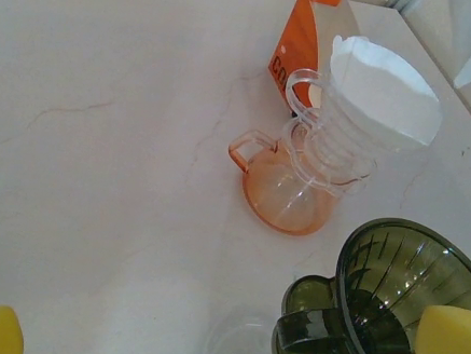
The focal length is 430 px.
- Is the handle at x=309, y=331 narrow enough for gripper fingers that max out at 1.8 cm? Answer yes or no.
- No.
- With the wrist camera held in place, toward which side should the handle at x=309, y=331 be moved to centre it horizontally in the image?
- Left.
